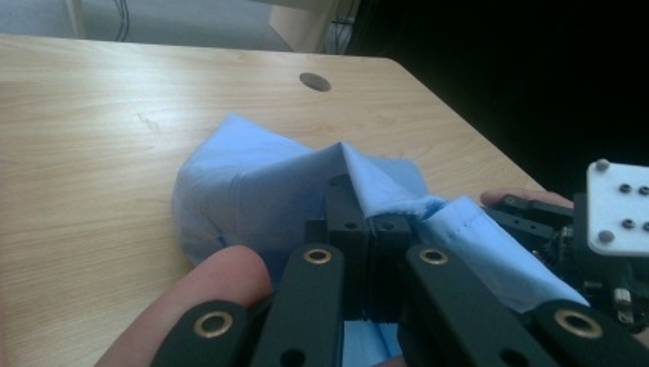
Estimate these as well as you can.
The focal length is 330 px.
range to point 146,302:
8 inches
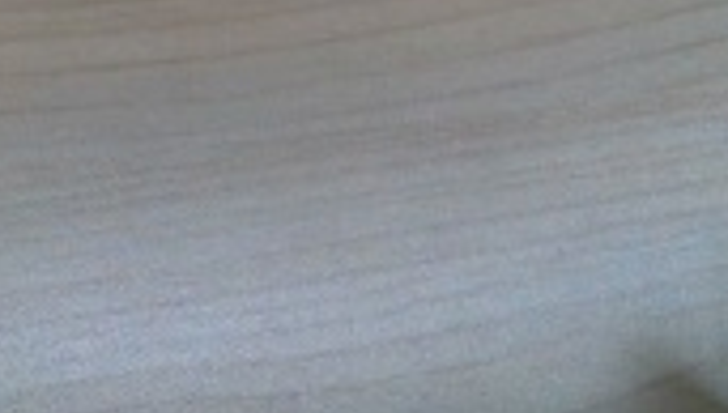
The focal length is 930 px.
range to point 364,159:
4 inches
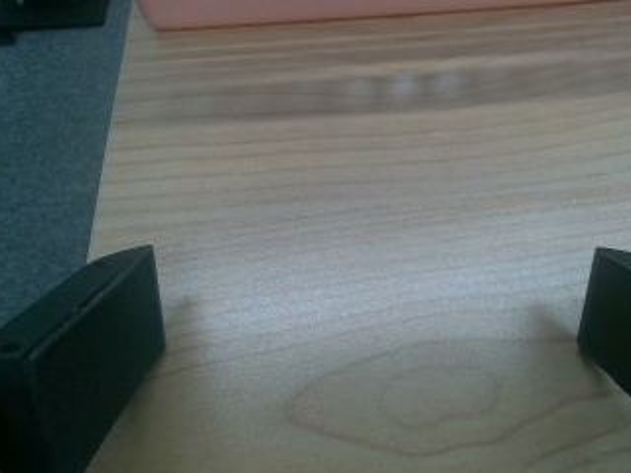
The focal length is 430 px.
range to point 320,44:
6 inches
